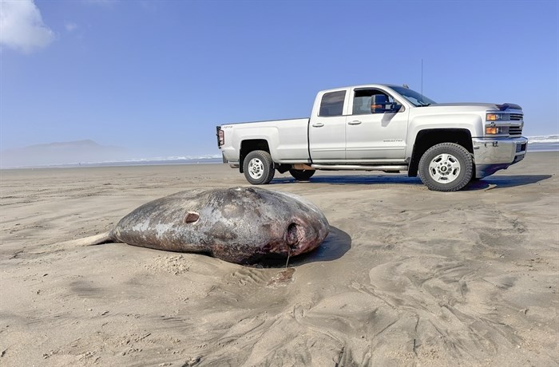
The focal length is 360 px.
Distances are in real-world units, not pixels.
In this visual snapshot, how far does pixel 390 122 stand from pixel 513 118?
6.97ft

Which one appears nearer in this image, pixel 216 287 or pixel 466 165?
pixel 216 287

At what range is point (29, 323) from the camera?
2084 millimetres

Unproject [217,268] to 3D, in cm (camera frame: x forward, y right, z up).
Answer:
(306, -53, -72)

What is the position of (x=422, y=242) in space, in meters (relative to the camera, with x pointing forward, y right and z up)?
(3.56, 1.41, -0.58)

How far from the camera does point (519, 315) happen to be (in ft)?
7.07

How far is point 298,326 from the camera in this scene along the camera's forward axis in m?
2.10

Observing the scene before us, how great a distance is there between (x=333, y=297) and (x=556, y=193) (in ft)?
17.1

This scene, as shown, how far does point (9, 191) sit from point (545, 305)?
11.0 meters

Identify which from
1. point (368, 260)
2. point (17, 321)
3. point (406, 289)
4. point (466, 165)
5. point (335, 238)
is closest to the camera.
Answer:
point (17, 321)

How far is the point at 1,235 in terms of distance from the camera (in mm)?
4082

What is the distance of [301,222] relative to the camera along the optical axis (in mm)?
3180

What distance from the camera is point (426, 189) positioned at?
6898 millimetres

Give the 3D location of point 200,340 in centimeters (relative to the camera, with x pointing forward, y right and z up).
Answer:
(197, -43, -86)

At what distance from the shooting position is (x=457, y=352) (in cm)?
181

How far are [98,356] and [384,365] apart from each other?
4.59 feet

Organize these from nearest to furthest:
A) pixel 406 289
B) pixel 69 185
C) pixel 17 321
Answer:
pixel 17 321 → pixel 406 289 → pixel 69 185

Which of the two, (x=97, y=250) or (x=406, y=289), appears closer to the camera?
(x=406, y=289)

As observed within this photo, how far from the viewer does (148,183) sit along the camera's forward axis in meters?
10.4

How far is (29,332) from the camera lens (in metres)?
1.98

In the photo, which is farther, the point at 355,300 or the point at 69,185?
the point at 69,185

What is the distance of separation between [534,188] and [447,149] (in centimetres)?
160

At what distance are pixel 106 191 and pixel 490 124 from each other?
313 inches
